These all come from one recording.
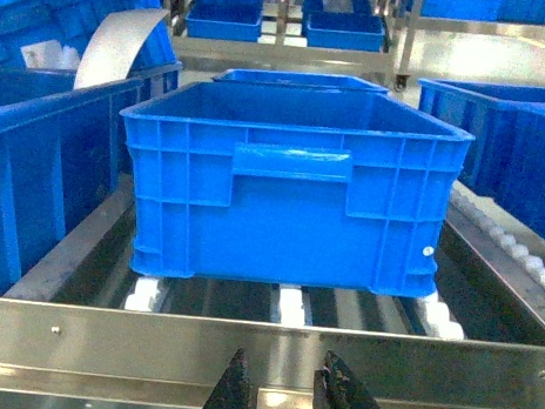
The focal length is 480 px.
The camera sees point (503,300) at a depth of 47.8 centimeters.
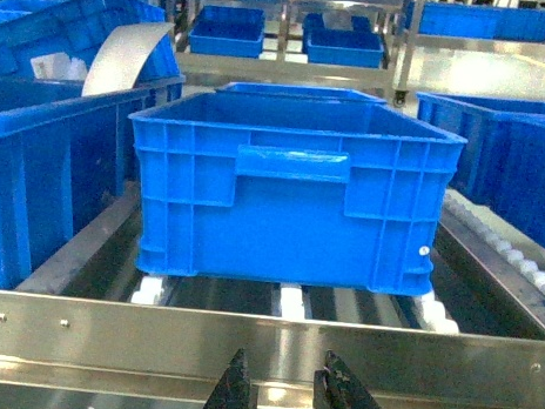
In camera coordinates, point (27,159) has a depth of 41.0 centimeters.
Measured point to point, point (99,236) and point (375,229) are 29.7 centimeters apart.
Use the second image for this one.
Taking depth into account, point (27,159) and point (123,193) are 29.0 centimeters apart.
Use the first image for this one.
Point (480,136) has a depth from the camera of 85.9 centimeters.
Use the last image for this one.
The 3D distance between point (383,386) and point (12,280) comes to 33.9 centimeters.
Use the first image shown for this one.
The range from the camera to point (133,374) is 38.4 centimeters.
